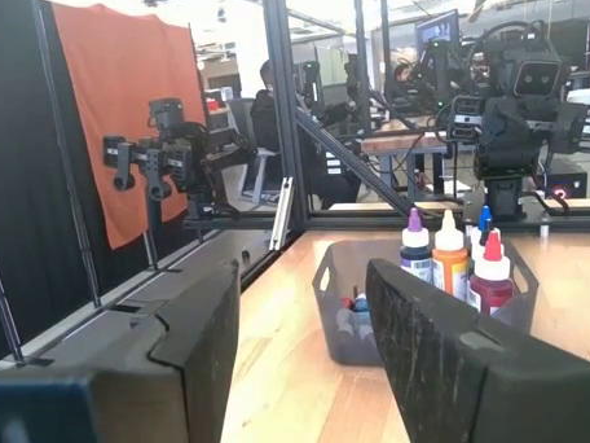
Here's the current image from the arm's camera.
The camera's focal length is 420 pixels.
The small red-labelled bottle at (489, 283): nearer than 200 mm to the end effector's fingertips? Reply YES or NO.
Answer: NO
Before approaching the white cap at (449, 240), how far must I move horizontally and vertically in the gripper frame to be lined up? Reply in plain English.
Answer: To center the white cap at (449, 240) on the tool axis, the gripper moves 168 mm to the right and 120 mm down.
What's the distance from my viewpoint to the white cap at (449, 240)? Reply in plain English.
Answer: It's about 417 mm away.
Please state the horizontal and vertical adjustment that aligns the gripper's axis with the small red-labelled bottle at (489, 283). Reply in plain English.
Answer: Move 172 mm to the right and 123 mm down.
